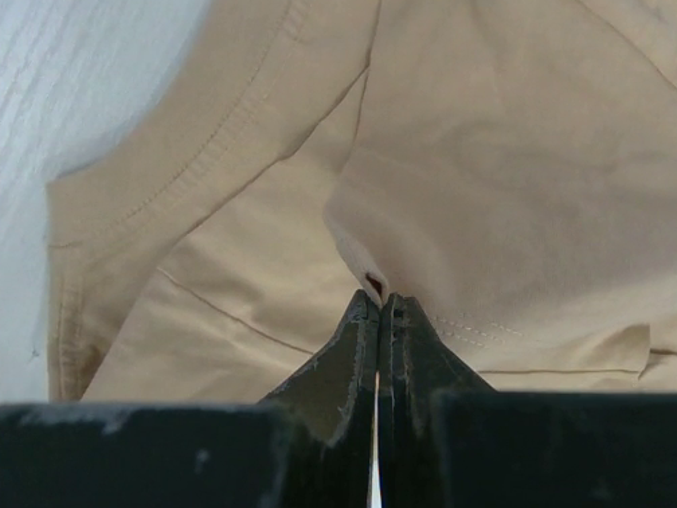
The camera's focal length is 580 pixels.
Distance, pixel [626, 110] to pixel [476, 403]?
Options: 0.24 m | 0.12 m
0.24 m
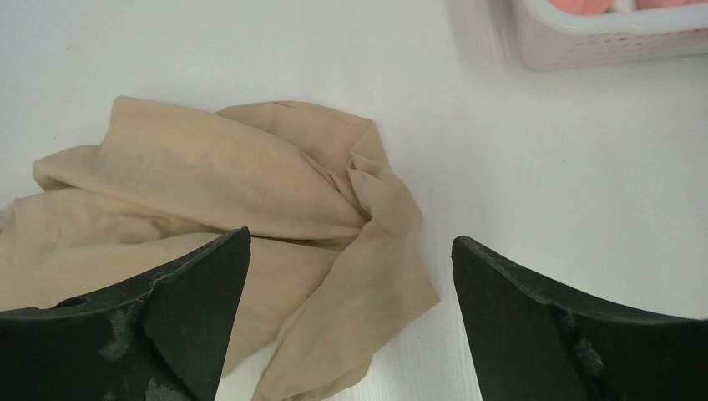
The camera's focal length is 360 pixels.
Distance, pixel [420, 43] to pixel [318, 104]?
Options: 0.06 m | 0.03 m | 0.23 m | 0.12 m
0.12 m
